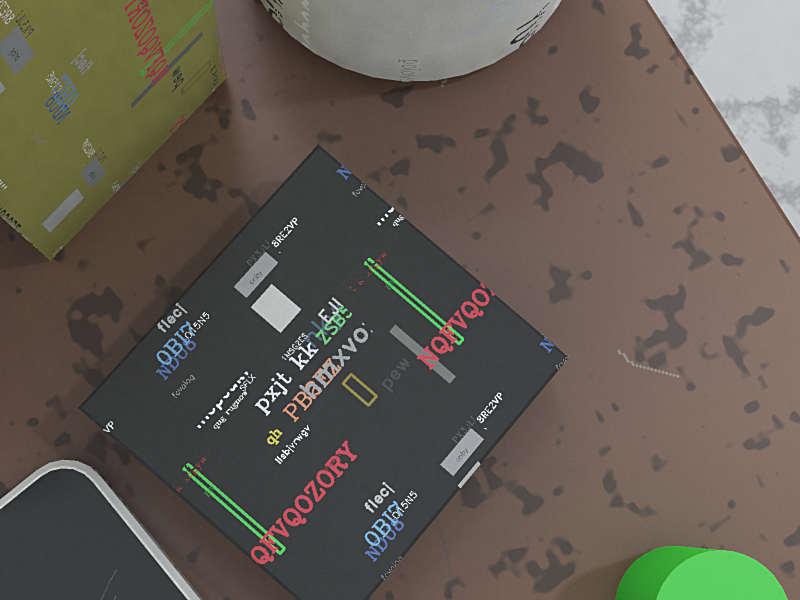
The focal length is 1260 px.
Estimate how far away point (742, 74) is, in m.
1.057
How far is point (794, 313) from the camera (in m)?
0.318
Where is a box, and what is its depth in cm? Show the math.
Pixel: (325, 385)
Edges: (207, 521), (443, 251)
Size in the image = sqrt((443 - 207)^2 + (521 - 251)^2) = 359 px
Actual size ≈ 7.9 cm
Distance = focal length * actual size / size in the image = 1260 * 7.9 / 359 = 27.7 cm
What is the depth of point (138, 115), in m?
0.283
